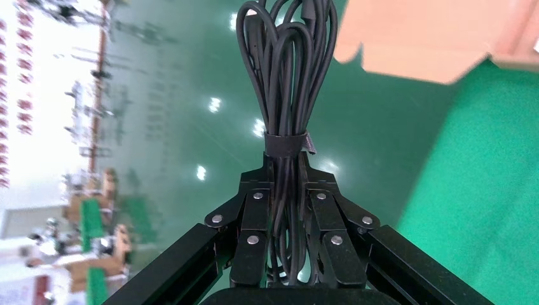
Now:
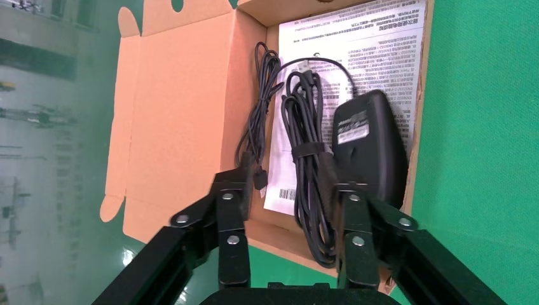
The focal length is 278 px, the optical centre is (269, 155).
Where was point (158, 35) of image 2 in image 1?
out of view
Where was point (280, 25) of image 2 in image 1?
out of view
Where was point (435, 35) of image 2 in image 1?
out of view
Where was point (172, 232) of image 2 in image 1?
on the gripper
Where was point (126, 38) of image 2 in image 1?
out of view
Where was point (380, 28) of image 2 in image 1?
out of view
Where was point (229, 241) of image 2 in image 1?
on the gripper
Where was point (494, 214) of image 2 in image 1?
out of view
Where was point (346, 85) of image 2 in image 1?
out of view
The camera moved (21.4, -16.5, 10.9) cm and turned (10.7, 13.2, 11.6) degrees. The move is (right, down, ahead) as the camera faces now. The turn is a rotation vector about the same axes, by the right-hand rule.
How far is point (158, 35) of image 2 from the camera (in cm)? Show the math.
In image 1: out of view, so can't triangulate
Depth by eye: about 39.3 cm
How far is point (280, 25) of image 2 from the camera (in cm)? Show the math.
In image 1: out of view, so can't triangulate
Depth by eye: about 29.7 cm
